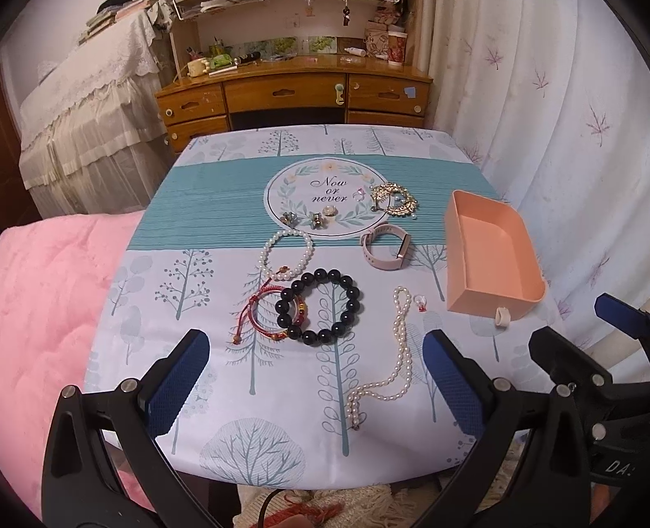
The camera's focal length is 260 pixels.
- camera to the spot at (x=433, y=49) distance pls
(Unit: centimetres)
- 68 centimetres
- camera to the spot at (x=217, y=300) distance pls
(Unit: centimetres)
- 28 centimetres
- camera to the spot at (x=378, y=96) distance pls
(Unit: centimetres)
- 83 centimetres
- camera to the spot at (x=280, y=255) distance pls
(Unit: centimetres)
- 32 centimetres
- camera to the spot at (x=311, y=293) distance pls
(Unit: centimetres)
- 28 centimetres
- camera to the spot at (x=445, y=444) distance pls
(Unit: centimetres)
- 18 centimetres
